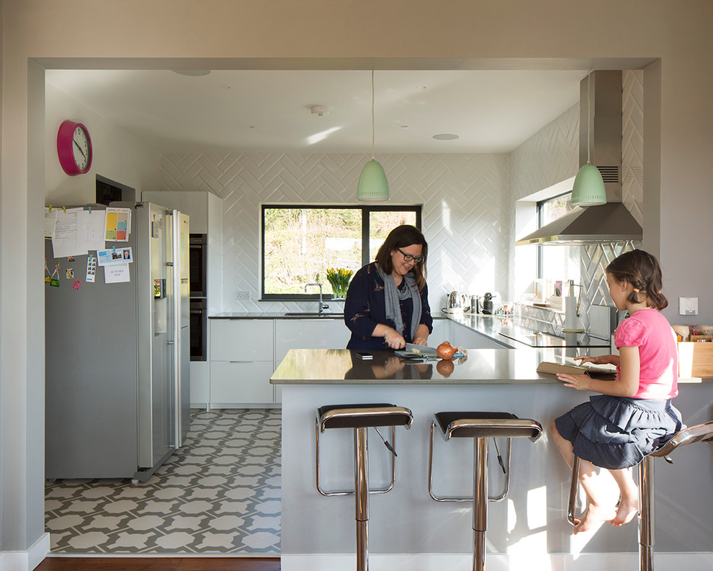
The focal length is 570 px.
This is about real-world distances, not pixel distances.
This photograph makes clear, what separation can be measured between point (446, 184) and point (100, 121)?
322cm

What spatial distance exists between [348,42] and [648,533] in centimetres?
227

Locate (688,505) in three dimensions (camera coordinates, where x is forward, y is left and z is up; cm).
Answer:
(249, -145, -96)

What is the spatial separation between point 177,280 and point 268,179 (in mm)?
2181

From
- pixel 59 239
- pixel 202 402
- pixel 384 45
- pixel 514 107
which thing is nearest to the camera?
pixel 384 45

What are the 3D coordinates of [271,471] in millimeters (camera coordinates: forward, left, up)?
(3727, 554, -1215)

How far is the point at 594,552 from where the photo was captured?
2479 millimetres

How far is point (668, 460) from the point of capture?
80.9 inches

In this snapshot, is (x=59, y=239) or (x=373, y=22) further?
(x=59, y=239)

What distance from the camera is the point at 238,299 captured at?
583 cm

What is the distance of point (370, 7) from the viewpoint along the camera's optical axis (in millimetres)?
2406

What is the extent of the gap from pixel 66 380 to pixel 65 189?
1.33 meters

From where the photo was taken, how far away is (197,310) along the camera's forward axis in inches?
211

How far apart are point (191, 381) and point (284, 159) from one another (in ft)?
7.79

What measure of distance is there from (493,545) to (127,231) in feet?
8.76

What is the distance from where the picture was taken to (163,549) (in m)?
2.66

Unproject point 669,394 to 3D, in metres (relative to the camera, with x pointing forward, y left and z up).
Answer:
(2.04, -1.12, -0.39)

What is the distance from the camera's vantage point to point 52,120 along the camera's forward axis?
3750 mm

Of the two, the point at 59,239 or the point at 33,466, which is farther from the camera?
the point at 59,239

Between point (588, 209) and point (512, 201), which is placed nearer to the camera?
point (588, 209)

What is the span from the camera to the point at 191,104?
419 centimetres

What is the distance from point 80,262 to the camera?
3.47 metres

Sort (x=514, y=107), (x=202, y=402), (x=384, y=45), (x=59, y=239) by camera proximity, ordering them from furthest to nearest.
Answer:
(x=202, y=402) → (x=514, y=107) → (x=59, y=239) → (x=384, y=45)
